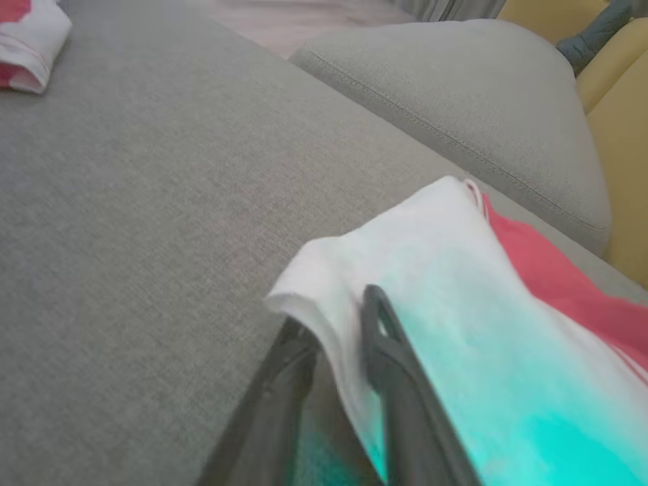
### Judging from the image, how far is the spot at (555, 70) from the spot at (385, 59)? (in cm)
approx. 104.4 cm

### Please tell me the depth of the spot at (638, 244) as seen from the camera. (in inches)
approx. 16.8 in

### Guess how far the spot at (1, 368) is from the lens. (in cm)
approx. 9.0 cm

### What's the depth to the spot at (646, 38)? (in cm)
approx. 111.6 cm

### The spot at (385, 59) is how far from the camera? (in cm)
approx. 50.9 cm

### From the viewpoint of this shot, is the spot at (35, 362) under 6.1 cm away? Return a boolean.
false

